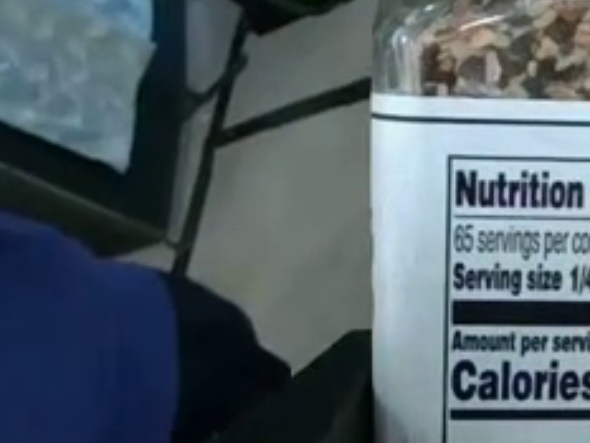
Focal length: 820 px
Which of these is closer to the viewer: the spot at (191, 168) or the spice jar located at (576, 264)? the spice jar located at (576, 264)
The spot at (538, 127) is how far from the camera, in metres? around 0.07 metres
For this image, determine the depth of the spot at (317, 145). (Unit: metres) around 2.15 metres
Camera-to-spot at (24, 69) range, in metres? around 2.33 metres
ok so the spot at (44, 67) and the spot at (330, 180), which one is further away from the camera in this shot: the spot at (44, 67)
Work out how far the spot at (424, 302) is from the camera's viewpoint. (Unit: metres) around 0.08 metres
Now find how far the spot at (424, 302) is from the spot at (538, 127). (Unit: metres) around 0.02 metres
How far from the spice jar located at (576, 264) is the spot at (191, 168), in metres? around 2.53 metres
